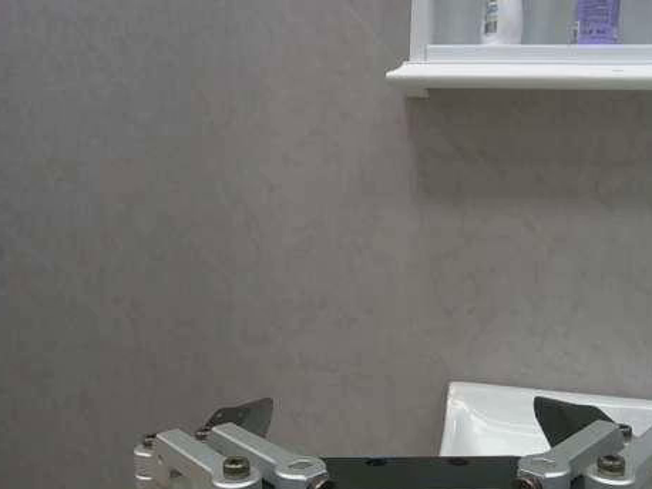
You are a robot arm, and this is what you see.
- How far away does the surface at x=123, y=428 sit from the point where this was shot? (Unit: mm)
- Roughly 904 mm
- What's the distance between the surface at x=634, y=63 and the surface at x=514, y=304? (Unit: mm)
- Roughly 311 mm
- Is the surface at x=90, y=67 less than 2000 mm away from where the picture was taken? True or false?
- True
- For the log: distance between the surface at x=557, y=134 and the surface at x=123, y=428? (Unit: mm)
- Roughly 776 mm
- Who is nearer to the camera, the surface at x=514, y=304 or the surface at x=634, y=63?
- The surface at x=634, y=63
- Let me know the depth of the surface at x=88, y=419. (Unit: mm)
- Roughly 919 mm
